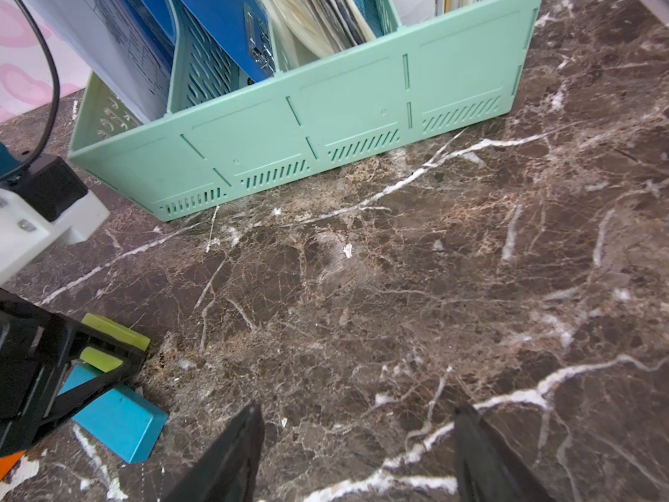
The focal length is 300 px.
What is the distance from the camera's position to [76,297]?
300 mm

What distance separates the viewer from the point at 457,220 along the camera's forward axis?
0.22 meters

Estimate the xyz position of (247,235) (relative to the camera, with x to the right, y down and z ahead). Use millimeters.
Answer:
(-74, -13, 269)

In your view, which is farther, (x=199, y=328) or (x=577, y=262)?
(x=199, y=328)

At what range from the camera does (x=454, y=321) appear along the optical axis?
195mm

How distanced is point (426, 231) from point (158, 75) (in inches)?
9.03

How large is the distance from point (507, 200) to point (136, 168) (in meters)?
0.28

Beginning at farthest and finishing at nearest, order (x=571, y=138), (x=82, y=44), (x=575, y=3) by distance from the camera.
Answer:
1. (x=575, y=3)
2. (x=571, y=138)
3. (x=82, y=44)

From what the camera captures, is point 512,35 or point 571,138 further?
point 571,138

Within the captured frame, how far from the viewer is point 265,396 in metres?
0.21

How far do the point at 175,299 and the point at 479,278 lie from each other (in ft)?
0.80

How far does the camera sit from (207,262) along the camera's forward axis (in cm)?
27.1

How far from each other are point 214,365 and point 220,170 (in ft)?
0.47

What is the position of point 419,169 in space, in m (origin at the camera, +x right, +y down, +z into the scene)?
(0.071, -0.062, 0.244)

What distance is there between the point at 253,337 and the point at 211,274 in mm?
69

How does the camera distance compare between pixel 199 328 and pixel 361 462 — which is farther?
pixel 199 328

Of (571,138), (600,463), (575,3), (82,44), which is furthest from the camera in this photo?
(575,3)

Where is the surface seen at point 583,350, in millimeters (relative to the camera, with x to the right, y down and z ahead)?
(147, 55, 168)

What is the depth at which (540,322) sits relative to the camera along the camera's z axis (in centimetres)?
18.0

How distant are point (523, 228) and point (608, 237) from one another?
0.164 feet

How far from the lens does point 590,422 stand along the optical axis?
156 mm

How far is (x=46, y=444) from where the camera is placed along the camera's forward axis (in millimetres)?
250

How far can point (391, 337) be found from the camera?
0.20m
